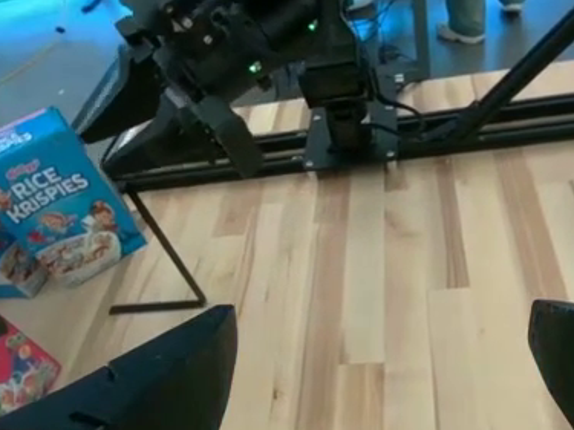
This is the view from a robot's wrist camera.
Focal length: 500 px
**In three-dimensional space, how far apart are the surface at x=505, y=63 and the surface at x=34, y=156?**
219.8 centimetres.

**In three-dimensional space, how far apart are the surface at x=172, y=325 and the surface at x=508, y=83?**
48.2 centimetres.

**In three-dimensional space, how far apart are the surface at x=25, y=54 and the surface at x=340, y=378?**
386.8 centimetres.

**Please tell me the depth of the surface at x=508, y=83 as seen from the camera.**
56.9 centimetres.

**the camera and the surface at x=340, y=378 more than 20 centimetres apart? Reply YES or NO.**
YES.

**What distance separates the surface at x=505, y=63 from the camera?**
213.8 centimetres.

